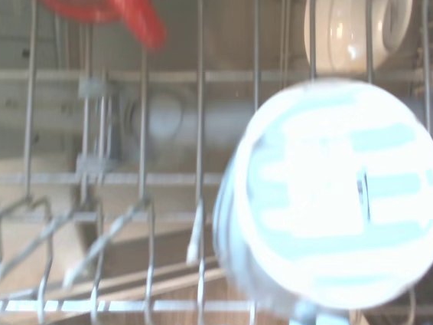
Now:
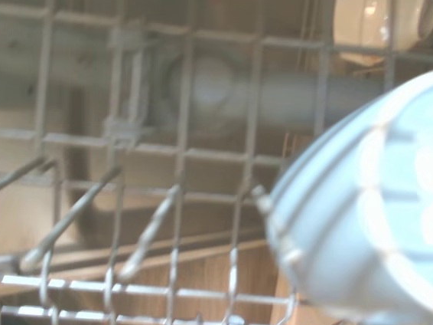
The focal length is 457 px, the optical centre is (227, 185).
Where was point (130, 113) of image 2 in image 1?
[98, 150]
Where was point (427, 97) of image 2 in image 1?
[287, 115]
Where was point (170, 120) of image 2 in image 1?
[135, 152]
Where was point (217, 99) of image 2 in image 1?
[170, 130]
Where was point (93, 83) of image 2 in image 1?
[75, 127]
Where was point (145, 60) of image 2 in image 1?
[108, 105]
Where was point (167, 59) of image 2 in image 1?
[127, 102]
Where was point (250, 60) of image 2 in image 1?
[195, 95]
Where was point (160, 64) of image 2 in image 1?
[122, 106]
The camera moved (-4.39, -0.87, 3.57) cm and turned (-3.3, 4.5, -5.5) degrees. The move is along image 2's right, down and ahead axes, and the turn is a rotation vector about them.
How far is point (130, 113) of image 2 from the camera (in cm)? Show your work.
Same point in image 1: (98, 150)
Lens distortion: small
With the camera's turn undone = (98, 150) rotated by (3.3, -4.5, 5.5) degrees = (63, 108)
Parallax in x = 63 - 130 = -67 px
Pixels from centre = 63 - 227 = -164 px
Depth = (focal length * move right - pixels from centre * move ahead) / parallax = (457 * (-4.39) - (-164) * 3.57) / (-67) = (-2006.23 - (-585.48)) / (-67) = -1420.75 / (-67) = 21.2 cm
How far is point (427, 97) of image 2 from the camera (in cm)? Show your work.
Same point in image 1: (287, 115)
Lens distortion: small
With the camera's turn undone = (287, 115) rotated by (3.3, -4.5, 5.5) degrees = (259, 93)
Parallax in x = 259 - 427 = -168 px
Pixels from centre = 259 - 227 = 32 px
Depth = (focal length * move right - pixels from centre * move ahead) / parallax = (457 * (-4.39) - 32 * 3.57) / (-168) = (-2006.23 - 114.24) / (-168) = -2120.47 / (-168) = 12.6 cm
